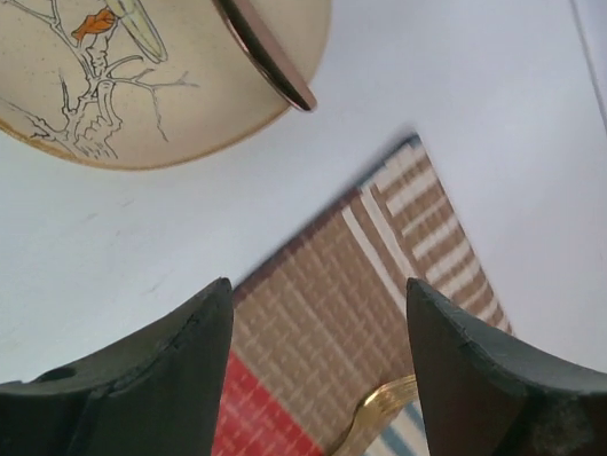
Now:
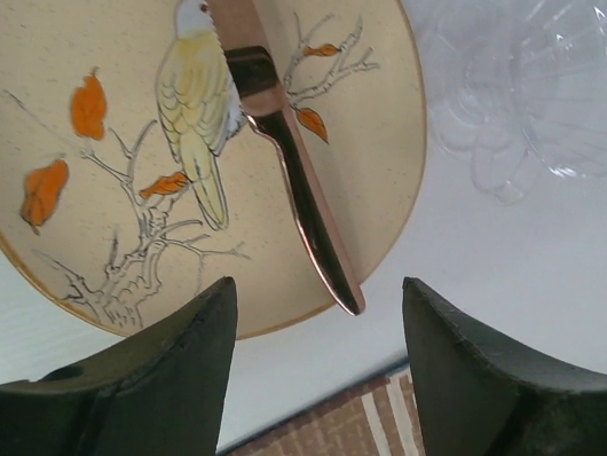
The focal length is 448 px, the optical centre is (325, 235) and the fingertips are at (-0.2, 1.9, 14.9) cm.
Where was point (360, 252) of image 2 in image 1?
[296, 58]
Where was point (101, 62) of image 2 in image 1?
out of view
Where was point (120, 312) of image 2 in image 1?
[91, 147]
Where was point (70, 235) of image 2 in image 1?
[16, 80]
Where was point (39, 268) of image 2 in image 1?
out of view
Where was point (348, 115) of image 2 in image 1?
out of view
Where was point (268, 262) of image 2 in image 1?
[216, 86]
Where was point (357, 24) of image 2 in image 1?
out of view
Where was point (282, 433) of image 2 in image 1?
[281, 260]
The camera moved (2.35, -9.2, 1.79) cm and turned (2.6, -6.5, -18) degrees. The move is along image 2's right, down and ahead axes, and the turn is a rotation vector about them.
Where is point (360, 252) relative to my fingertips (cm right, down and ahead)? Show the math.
Match in image 1: (296, 58)
Lens distortion: small
Without the rotation = (296, 58) rotated by (-2.6, 6.5, 18) degrees = (399, 87)
Disparity in y = 87 - 252 = -165 px
Pixels from centre = 87 - 235 = -148 px
Depth = (focal length * move down - pixels from centre * move ahead) / disparity = (448 * (-9.2) - (-148) * 1.79) / (-165) = (-4121.6 - (-264.92)) / (-165) = -3856.68 / (-165) = 23.4 cm
Right of the camera = (x - centre x) * depth / focal length = (360 - 325) * 23.4 / 448 = 1.8 cm
Down from the camera = (y - centre y) * depth / focal length = (252 - 235) * 23.4 / 448 = 0.9 cm
Offset = (right, down, depth) - fingertips = (1.8, 0.9, 23.4) - (-0.2, 1.9, 14.9) = (2.0, -1.0, 8.5) cm
Between the fingers? no
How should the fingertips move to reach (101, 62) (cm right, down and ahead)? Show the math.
Match in image 1: out of view, so can't triangulate
Depth ≈ 18.6 cm
Right of the camera ≈ -9.4 cm
Down from the camera ≈ -7.3 cm
Offset = (right, down, depth) - fingertips = (-9.4, -7.3, 18.6) - (-0.2, 1.9, 14.9) = (-9.2, -9.2, 3.7) cm
Between the fingers? no
